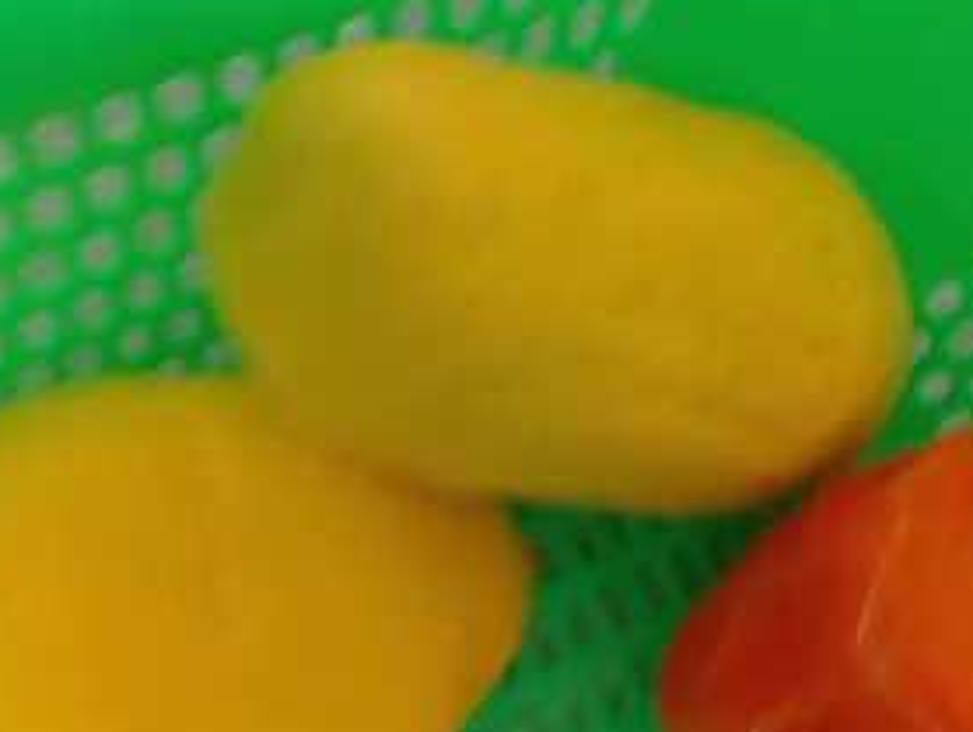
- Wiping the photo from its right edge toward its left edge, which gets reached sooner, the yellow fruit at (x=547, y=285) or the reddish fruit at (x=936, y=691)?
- The reddish fruit.
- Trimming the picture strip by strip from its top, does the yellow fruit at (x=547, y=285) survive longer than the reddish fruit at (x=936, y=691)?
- No.
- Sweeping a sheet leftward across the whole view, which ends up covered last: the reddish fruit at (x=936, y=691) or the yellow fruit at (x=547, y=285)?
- The yellow fruit.
